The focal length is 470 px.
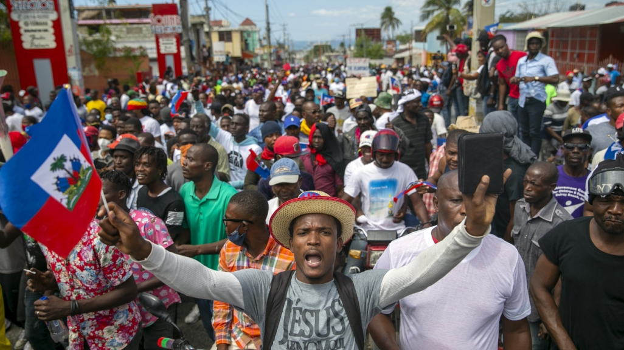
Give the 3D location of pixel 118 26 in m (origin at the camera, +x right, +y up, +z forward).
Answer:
(-17.48, 13.46, 42.12)

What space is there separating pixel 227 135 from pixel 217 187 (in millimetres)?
2775

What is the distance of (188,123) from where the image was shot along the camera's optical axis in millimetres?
6996

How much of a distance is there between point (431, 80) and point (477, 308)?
1972 cm

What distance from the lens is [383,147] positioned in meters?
4.53

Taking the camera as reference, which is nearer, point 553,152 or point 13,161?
point 13,161

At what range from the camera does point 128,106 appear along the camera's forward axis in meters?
8.88

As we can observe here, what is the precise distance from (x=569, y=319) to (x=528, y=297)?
53cm

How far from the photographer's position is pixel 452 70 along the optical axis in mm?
12695

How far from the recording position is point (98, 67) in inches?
1112

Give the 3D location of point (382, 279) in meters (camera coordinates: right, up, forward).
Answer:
(0.32, -0.48, 2.15)

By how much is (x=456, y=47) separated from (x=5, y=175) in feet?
37.5

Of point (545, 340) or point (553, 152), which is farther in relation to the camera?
point (553, 152)

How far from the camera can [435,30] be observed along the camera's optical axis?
157 feet

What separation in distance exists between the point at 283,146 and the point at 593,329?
3552 mm

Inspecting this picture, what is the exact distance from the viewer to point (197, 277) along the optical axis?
1.97m

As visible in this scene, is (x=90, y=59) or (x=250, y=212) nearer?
(x=250, y=212)

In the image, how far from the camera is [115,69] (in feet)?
97.9

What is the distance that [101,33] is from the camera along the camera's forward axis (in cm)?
2792

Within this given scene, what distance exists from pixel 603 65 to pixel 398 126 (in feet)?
78.3

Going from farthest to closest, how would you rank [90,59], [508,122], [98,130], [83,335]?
[90,59] → [98,130] → [508,122] → [83,335]

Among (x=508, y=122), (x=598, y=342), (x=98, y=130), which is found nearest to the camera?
(x=598, y=342)

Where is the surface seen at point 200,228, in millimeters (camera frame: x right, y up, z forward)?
(-1007, -480, 4199)
